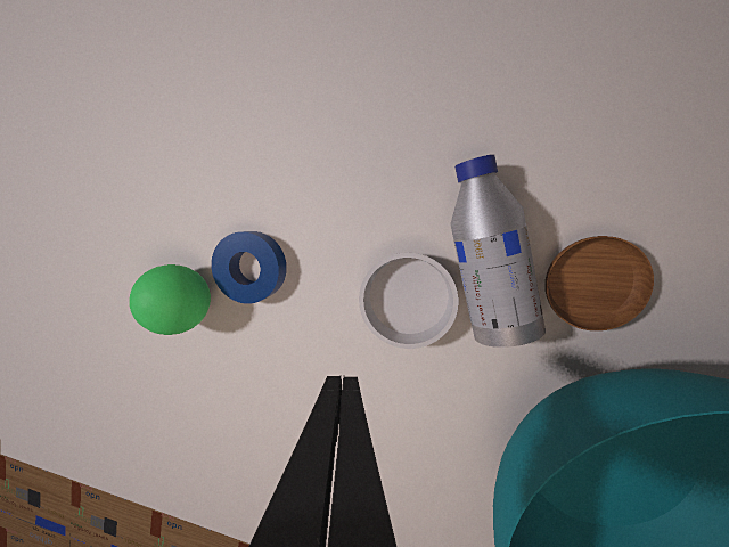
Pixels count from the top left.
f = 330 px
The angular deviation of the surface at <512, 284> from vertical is 81°.
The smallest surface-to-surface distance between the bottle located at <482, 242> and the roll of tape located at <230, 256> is 0.157 metres.
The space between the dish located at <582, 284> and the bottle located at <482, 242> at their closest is 0.011 metres.
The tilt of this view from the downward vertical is 14°.
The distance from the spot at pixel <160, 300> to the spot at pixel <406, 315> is 0.215 metres.
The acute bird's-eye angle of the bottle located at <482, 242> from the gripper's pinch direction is 75°.
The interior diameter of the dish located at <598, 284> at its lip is 0.075 metres.
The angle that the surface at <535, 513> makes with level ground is 47°.
